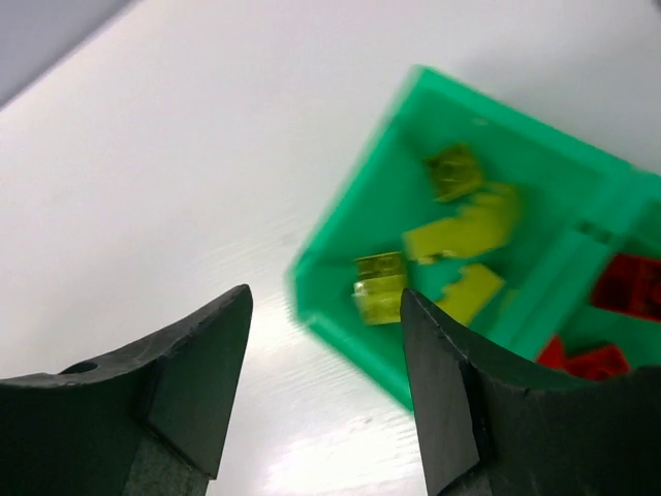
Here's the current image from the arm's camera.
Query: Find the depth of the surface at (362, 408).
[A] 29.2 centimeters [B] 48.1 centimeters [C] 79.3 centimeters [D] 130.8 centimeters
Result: [A] 29.2 centimeters
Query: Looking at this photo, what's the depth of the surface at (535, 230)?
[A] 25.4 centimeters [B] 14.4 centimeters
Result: [A] 25.4 centimeters
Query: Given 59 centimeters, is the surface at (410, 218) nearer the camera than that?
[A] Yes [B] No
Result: [A] Yes
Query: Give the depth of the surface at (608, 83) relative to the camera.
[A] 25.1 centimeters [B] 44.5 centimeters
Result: [A] 25.1 centimeters
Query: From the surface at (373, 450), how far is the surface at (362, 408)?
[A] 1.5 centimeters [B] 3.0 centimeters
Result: [B] 3.0 centimeters
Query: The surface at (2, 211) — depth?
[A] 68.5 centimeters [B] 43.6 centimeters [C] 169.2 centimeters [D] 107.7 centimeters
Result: [B] 43.6 centimeters
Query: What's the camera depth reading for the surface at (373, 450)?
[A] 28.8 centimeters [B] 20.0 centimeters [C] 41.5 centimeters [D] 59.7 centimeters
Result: [A] 28.8 centimeters
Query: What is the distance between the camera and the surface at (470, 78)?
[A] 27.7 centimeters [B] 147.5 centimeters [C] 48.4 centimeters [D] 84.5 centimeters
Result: [A] 27.7 centimeters
